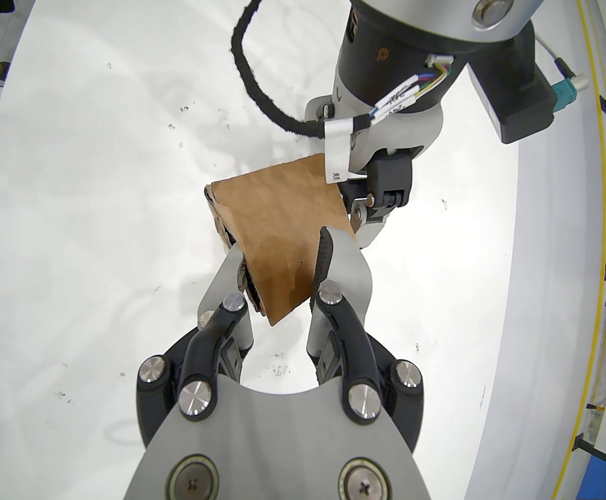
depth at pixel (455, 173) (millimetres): 273
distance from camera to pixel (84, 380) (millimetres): 188
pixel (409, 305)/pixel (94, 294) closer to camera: pixel (94, 294)
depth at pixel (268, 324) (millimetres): 222
